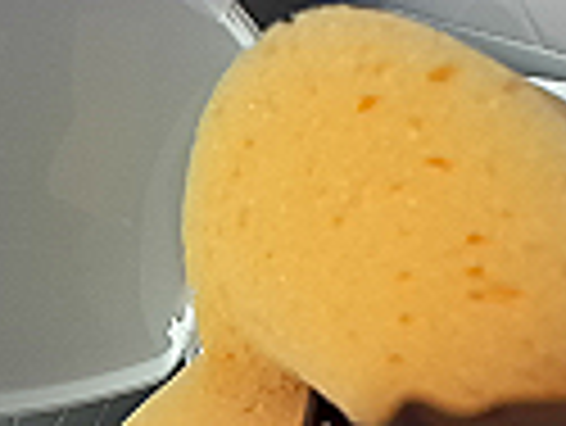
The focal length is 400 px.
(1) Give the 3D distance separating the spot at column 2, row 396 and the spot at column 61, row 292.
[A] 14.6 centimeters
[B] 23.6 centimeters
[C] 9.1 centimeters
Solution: [C]
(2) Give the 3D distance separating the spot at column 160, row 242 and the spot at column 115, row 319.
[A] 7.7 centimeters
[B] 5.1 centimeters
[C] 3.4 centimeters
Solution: [A]
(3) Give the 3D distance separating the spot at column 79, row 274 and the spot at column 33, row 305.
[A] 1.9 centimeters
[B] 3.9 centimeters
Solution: [B]
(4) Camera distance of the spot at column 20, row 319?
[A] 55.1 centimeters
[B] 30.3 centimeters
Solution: [B]
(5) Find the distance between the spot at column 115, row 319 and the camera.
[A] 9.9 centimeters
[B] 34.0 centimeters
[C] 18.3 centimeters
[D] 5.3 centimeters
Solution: [B]
